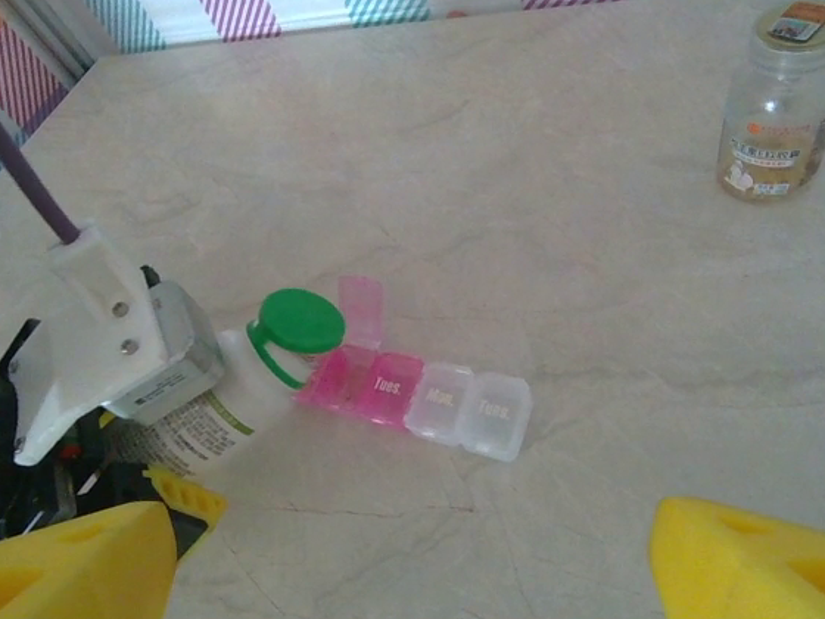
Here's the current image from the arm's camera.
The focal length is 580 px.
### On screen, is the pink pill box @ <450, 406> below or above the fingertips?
above

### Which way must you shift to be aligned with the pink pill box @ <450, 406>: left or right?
right

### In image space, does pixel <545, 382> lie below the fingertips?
no

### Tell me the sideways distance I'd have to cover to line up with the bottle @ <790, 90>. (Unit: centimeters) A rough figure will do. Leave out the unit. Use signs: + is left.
-18

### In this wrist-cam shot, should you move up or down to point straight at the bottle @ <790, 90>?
up

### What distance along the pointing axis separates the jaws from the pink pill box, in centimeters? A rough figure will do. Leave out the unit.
17

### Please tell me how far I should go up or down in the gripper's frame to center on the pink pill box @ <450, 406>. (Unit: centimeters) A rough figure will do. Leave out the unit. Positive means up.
-10

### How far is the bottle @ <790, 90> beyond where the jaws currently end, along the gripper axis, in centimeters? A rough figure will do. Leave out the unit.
22

